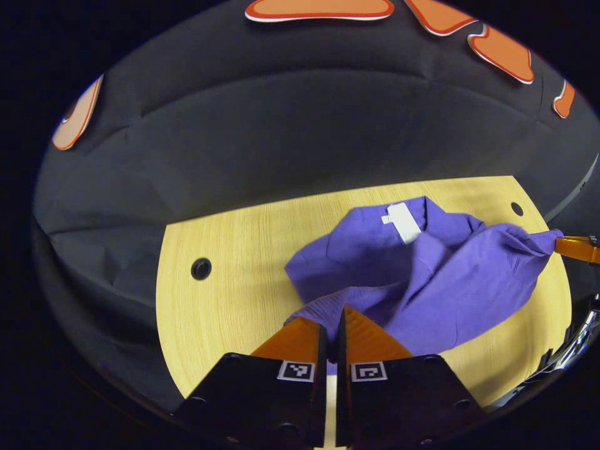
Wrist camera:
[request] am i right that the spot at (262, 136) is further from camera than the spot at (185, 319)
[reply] Nope
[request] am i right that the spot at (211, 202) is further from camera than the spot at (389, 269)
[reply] Yep
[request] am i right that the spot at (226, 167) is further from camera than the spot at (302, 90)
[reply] Yep
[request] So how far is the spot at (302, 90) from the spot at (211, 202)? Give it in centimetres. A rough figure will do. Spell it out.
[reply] Thirty-one centimetres
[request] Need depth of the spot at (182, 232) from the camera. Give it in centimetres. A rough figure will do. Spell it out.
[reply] Forty-five centimetres
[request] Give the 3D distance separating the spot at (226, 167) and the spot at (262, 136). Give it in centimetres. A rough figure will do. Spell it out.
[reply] Nine centimetres
